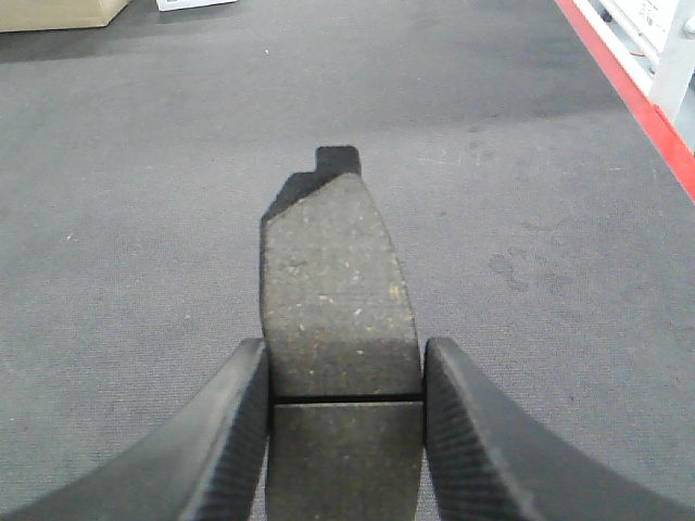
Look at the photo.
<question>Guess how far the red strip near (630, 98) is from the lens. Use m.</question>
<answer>I'd estimate 0.643m.</answer>
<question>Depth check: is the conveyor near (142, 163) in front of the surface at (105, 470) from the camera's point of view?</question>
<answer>No</answer>
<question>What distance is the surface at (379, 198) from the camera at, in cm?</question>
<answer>Its depth is about 54.7cm.</answer>
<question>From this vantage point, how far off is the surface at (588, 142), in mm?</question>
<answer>About 586mm from the camera.</answer>
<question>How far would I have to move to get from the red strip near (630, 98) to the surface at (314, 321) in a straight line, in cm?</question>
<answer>65.7cm</answer>
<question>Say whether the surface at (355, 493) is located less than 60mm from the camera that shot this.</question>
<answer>No</answer>
